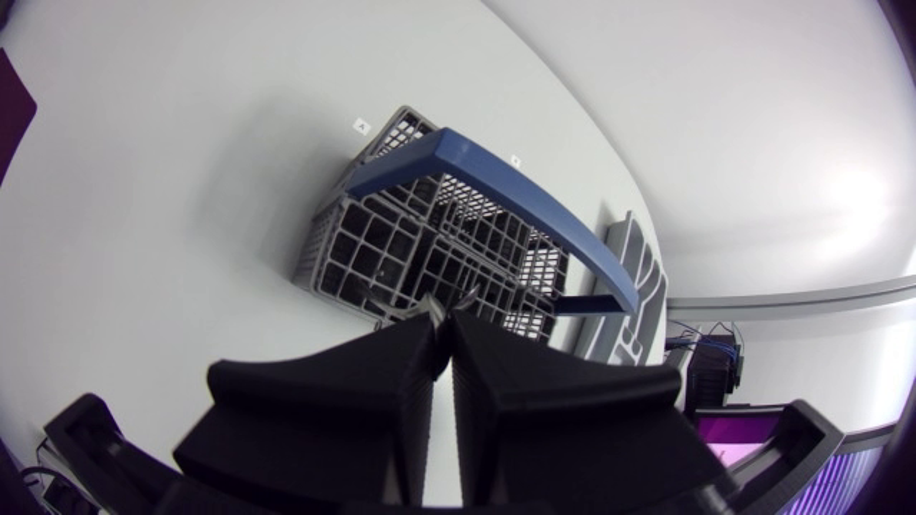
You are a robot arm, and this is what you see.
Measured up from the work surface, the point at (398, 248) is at 119 mm.
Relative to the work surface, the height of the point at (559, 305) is 128 mm.
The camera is 310 mm above the work surface.
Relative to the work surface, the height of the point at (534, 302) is 120 mm.
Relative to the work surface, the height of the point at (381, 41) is 0 mm.
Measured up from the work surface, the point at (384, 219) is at 120 mm.
